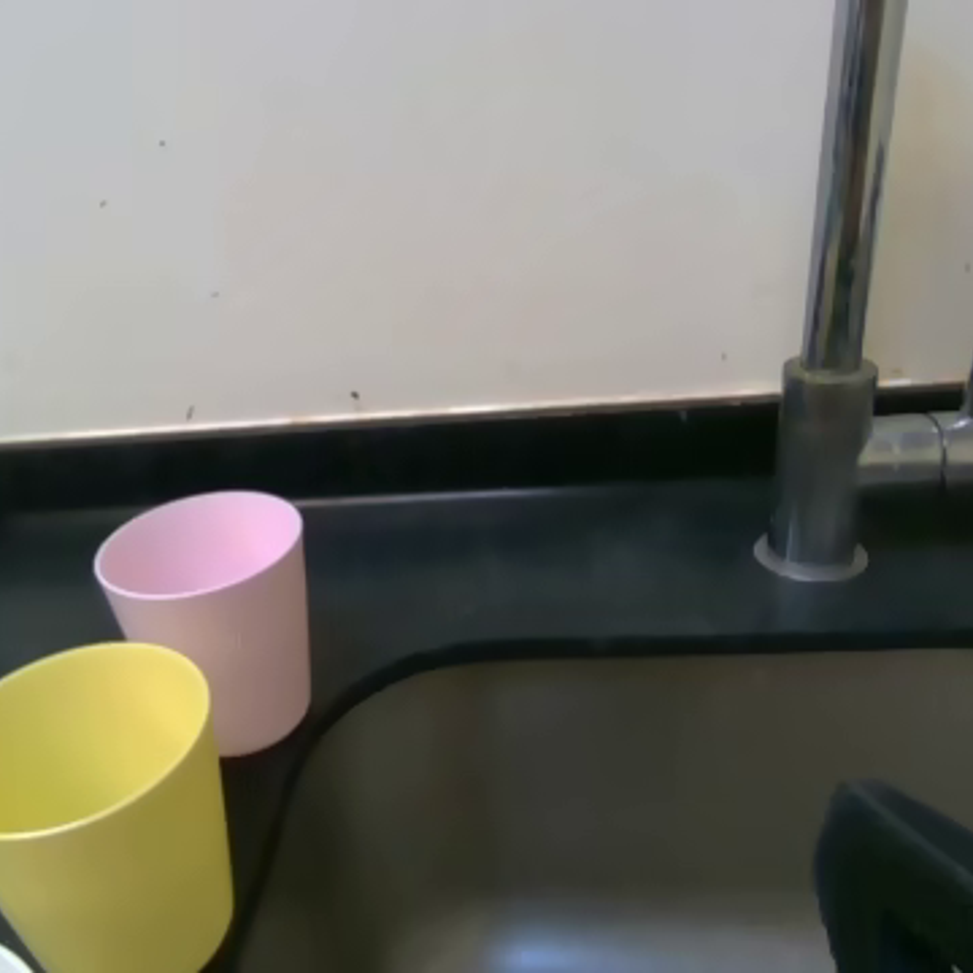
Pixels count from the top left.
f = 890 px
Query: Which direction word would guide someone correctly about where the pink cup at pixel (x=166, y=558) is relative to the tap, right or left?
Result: left
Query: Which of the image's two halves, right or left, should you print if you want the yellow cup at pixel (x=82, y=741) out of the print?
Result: right
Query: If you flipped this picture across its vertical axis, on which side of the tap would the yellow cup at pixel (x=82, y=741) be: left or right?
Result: right
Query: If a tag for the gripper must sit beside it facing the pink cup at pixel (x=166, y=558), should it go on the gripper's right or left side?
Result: left
